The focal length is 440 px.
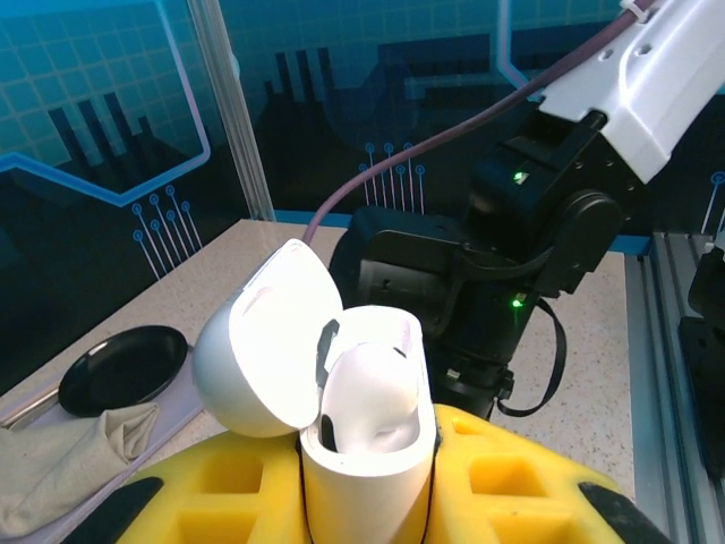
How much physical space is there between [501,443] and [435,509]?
0.016 metres

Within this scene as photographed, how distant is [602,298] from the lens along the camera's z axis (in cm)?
54.7

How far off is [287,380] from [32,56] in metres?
0.699

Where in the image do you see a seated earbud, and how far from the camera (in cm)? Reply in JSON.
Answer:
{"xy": [366, 392], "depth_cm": 6.5}

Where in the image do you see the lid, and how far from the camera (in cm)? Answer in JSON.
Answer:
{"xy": [265, 340], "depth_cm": 6.6}

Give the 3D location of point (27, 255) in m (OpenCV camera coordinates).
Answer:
(-0.439, -0.021, 0.572)

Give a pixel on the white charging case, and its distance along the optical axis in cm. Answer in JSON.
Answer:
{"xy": [368, 459], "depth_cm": 6.1}

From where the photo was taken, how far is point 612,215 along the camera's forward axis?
8.37 inches

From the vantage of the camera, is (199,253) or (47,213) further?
(199,253)

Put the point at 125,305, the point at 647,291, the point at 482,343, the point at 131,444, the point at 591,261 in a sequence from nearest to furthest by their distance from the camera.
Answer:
the point at 591,261
the point at 482,343
the point at 131,444
the point at 647,291
the point at 125,305

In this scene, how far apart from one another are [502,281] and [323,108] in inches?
24.82

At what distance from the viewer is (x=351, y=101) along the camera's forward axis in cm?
75.2

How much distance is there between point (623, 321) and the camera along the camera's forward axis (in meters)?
0.509

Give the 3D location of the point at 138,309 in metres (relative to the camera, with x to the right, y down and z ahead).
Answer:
(-0.347, 0.060, 0.681)

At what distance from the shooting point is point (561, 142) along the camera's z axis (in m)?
0.227

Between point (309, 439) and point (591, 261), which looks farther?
point (591, 261)

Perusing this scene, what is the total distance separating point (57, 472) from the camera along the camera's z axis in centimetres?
39.4

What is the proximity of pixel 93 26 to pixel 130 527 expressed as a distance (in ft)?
2.500

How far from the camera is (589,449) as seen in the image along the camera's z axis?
38.4 centimetres

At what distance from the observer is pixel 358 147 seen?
0.794 metres
